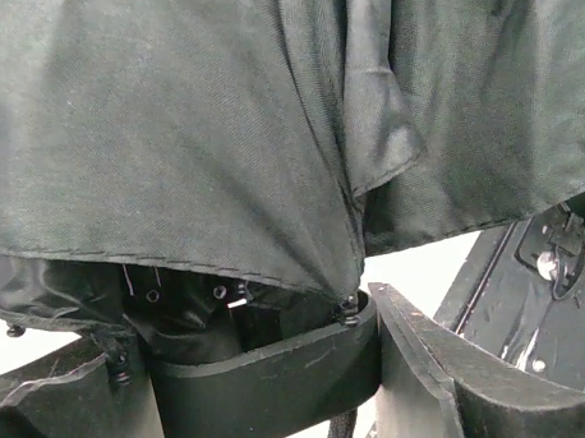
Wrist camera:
### Which is the closer of the two, the surface at (164, 327) or the surface at (486, 286)? Tell me briefly.
Looks like the surface at (164, 327).

### Depth estimate for the surface at (300, 142), please. Tell me briefly.
0.090 meters from the camera.

### How far off is the surface at (5, 97) from whoever took this picture? Tell me briefly.
Close to 0.076 meters.

### How far from the camera would you say the surface at (520, 266) is? Tell me briefly.
Depth: 0.486 meters.

